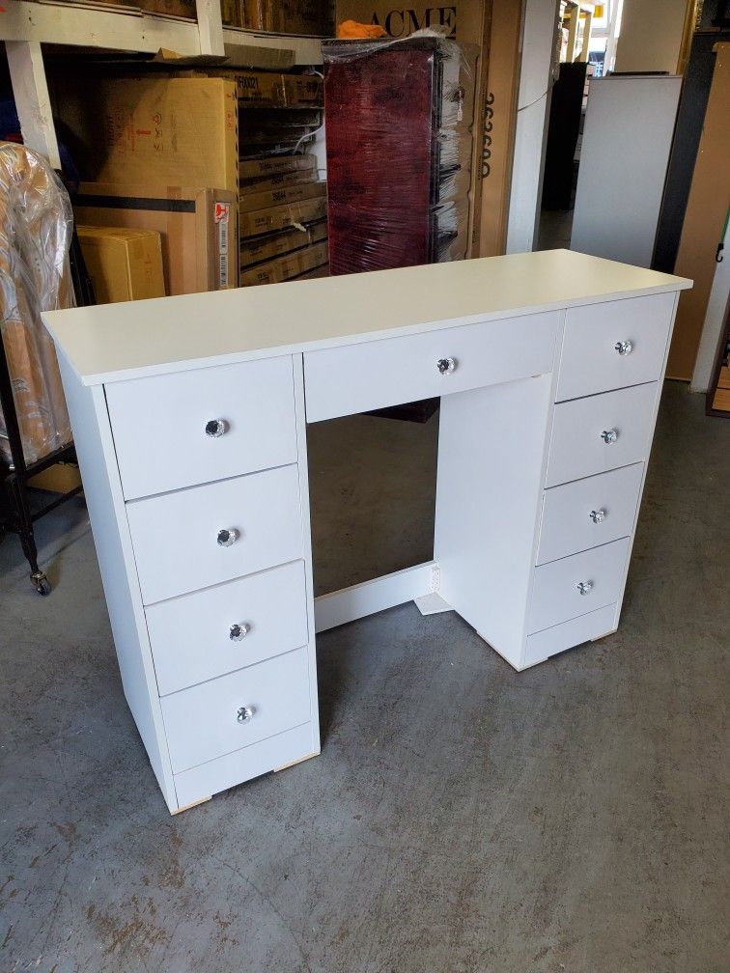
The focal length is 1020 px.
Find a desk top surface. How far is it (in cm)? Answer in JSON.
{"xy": [335, 314], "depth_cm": 175.7}
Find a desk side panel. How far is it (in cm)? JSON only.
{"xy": [117, 569], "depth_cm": 170.3}
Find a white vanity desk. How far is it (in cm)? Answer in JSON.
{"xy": [249, 488], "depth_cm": 165.5}
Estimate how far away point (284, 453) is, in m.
1.667
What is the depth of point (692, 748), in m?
1.951
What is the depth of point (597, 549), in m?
2.085
